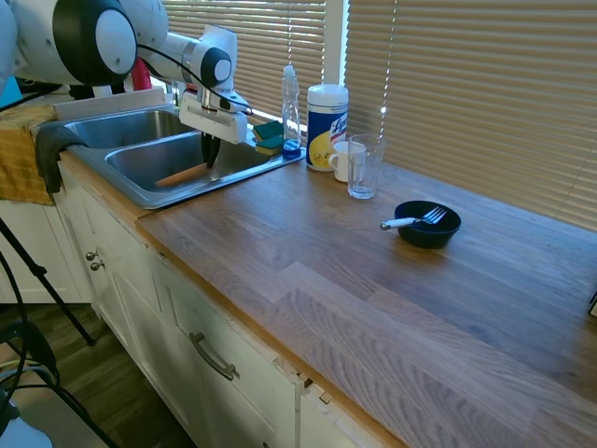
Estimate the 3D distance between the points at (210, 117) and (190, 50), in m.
0.193
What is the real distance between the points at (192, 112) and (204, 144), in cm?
8.5
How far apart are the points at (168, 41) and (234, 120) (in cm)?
21.5
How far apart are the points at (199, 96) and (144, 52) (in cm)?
31.1
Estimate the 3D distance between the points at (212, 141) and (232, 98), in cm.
13.2
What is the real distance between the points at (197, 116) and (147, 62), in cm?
19.2
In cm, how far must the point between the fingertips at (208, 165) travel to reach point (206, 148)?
5.1
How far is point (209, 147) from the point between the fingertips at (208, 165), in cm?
6.0
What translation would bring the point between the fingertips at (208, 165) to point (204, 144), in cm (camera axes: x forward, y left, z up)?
-3.4, 0.2, 5.2
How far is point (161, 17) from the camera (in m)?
0.572
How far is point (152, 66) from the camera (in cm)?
80.3
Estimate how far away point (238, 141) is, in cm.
92.5
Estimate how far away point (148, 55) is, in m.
0.616
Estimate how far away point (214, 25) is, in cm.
82.5
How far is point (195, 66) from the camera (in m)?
0.773
